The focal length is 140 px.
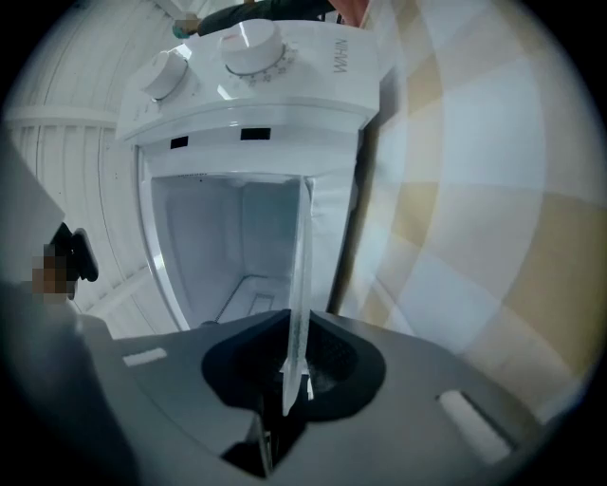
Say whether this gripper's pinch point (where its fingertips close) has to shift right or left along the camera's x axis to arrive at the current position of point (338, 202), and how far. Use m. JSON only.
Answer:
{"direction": "right", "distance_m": 0.036}

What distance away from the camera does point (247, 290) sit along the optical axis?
388mm

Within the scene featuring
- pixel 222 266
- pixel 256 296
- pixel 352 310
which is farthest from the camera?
pixel 256 296

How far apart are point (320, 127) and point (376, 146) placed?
0.048 meters

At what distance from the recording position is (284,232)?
38.2 centimetres

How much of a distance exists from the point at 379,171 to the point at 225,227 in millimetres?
332

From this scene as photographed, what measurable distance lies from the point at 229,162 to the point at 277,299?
1.197ft

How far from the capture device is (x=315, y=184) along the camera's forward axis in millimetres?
108

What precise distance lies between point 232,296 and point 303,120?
0.398 meters

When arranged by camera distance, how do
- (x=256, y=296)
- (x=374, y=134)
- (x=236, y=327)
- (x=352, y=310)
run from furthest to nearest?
(x=256, y=296), (x=352, y=310), (x=374, y=134), (x=236, y=327)

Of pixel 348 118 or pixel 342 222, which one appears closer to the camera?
pixel 348 118

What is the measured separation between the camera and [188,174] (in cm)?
11.2

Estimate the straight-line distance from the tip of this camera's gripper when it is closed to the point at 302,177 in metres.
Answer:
0.105

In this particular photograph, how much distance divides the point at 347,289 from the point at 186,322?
0.261 metres

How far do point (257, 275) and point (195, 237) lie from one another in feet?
0.827

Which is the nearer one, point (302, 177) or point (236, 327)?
point (236, 327)

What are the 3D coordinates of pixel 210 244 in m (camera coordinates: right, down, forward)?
(-0.180, 0.005, 0.252)

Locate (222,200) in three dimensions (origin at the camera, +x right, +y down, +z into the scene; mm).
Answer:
(-176, -91, 286)

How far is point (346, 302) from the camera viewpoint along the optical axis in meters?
0.142

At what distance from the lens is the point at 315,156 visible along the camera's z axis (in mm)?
100

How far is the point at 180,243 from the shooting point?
0.177 meters

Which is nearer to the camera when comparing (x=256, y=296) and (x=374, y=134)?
(x=374, y=134)

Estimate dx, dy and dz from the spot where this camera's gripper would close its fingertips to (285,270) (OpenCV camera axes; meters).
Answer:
(-0.045, 0.033, 0.321)

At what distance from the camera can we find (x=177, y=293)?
16.8cm

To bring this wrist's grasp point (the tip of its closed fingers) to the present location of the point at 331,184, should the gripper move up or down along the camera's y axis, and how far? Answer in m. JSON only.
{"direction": "up", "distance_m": 0.098}

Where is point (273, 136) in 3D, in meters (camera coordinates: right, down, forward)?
(-0.022, -0.082, 0.095)

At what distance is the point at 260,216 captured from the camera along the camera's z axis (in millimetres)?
367
